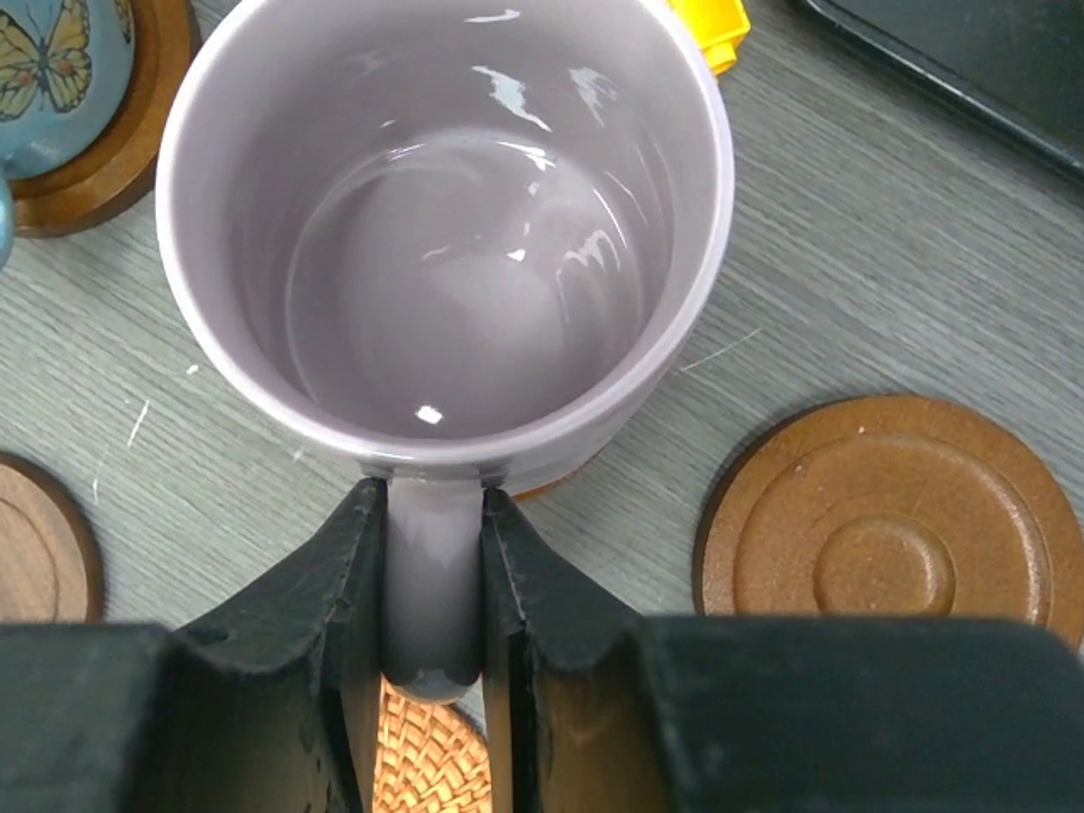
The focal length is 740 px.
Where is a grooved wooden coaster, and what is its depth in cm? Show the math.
Position in the image: (896, 515)
Edges: (722, 496), (1080, 529)
Span in pixels = √((1080 - 722)² + (529 - 496)²) = 360 px
Physical span ≈ 10.1 cm
Depth = focal length · physical span / span in pixels = 740 · 10.1 / 360 = 20.8 cm
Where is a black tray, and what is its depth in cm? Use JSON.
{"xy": [1017, 58], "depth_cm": 21.8}
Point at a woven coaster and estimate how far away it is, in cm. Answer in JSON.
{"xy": [432, 757], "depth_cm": 22.4}
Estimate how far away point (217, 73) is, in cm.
11.8
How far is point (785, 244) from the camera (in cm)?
22.4
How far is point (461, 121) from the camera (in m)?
0.15
